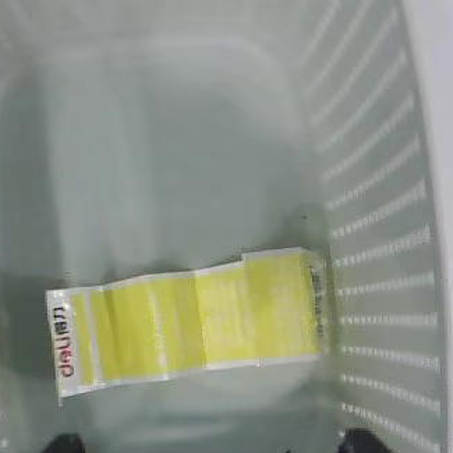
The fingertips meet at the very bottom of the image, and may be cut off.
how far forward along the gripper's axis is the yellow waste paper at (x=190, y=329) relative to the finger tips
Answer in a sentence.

Looking down the gripper's axis, the fingertips are behind the yellow waste paper at (x=190, y=329) by 5.0 inches.

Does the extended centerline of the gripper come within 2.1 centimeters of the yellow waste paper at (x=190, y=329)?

no

